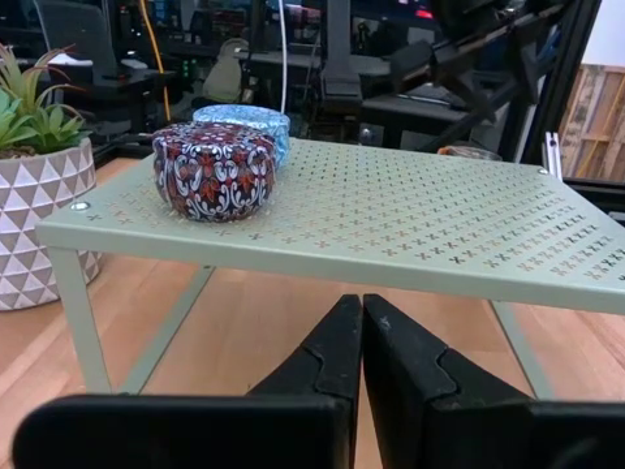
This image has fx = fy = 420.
For alignment with the purple patterned holder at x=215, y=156, is a rightward move of the end effector required?
1: Yes
2: No
2: No
Give the along-axis distance from the fingertip plane to the purple patterned holder.
1: 58 millimetres
2: 86 millimetres
2: 86 millimetres
If I want the jaws centered on the purple patterned holder vertically in the wrist view, how far up or down do I go?
1: up: 26 millimetres
2: down: 26 millimetres
1: up: 26 millimetres
